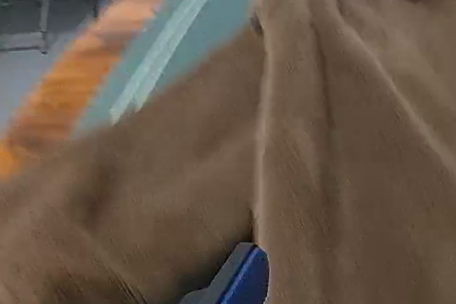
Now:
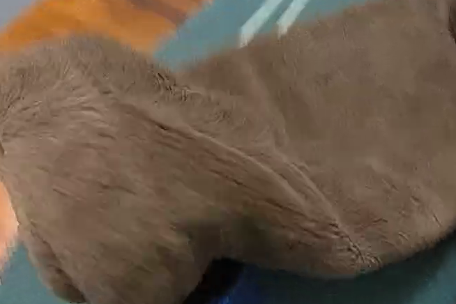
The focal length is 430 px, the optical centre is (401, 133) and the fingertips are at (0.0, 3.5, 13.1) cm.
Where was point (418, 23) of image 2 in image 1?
[239, 66]
